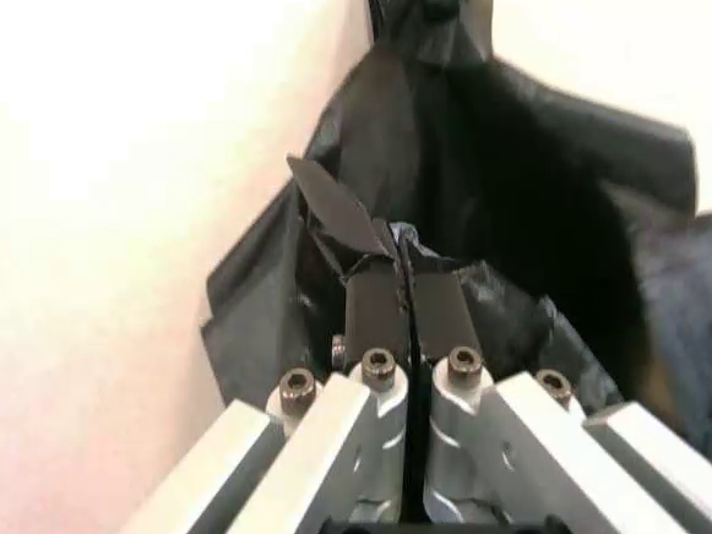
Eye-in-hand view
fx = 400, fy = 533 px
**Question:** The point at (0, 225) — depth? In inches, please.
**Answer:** 7 inches

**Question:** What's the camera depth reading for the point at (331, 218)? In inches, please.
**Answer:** 6 inches

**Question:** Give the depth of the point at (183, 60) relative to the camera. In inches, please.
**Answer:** 8 inches

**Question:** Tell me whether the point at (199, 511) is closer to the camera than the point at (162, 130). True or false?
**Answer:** true

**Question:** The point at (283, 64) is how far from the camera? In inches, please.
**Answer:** 8 inches

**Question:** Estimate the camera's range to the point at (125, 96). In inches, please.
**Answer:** 7 inches

